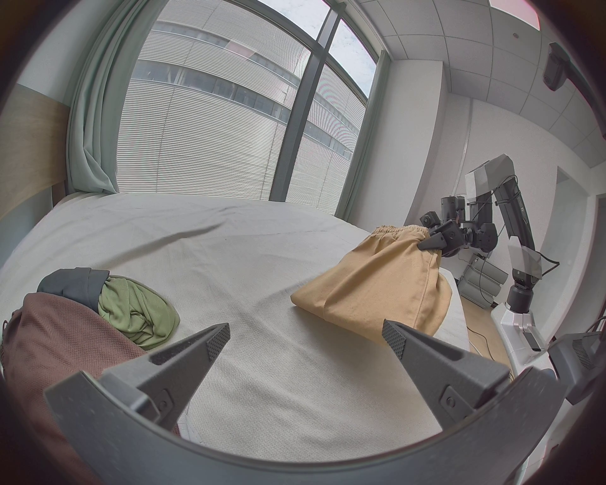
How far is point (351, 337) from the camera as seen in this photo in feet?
0.905

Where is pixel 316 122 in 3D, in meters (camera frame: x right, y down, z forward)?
(0.135, -1.198, 1.404)

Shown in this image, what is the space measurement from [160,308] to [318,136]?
1.810m

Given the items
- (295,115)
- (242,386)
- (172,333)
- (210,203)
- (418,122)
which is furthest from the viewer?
(418,122)

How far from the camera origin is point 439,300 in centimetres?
16.0

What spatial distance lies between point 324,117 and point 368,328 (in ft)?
6.211

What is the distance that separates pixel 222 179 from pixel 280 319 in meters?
1.179

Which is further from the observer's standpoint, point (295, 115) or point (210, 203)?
point (295, 115)

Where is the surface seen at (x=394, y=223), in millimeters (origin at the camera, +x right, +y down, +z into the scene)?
(1144, -250, 1881)

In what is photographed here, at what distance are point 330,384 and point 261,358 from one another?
0.343 ft

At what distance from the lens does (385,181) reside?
6.130 ft

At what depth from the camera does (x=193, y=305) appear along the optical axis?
238 mm

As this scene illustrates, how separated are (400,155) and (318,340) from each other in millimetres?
2244

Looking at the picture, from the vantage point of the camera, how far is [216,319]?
9.19 inches

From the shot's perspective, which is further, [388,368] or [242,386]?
[388,368]

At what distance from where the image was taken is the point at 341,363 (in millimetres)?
221

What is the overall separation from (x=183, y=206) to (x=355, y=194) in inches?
75.84

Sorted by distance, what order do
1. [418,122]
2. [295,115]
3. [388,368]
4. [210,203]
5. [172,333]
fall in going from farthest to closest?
[418,122] → [295,115] → [210,203] → [388,368] → [172,333]

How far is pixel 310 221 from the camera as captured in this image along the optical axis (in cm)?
102.4

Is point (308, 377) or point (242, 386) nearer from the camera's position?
point (242, 386)

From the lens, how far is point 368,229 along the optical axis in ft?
6.832

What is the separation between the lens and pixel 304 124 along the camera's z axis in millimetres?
1288

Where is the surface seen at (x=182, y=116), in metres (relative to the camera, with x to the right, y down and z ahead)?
(-0.748, -0.784, 0.705)
